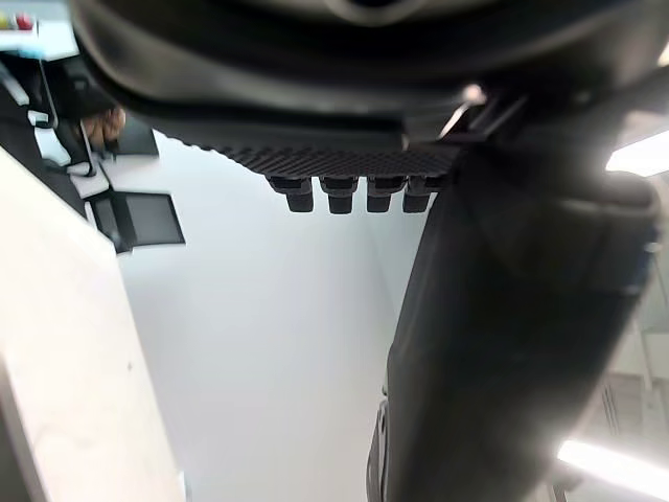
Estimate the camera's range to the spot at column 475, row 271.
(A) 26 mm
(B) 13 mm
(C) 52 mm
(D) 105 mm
(C)
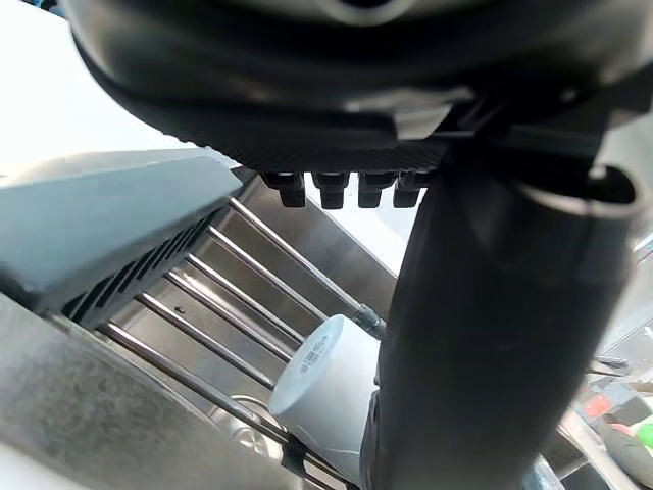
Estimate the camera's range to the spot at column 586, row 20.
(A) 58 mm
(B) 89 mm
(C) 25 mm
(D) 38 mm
(D)
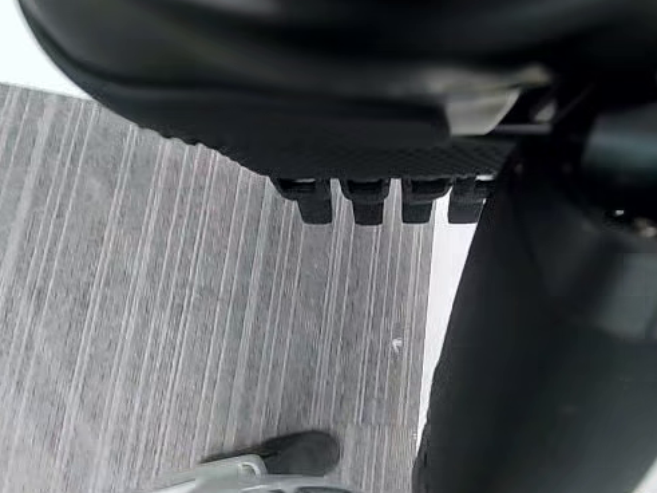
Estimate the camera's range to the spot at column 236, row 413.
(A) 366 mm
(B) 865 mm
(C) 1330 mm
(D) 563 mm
(D)
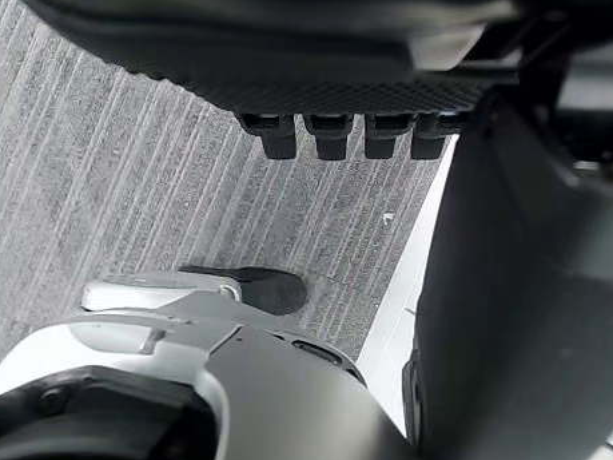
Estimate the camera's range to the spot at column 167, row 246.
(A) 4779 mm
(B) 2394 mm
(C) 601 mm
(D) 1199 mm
(C)
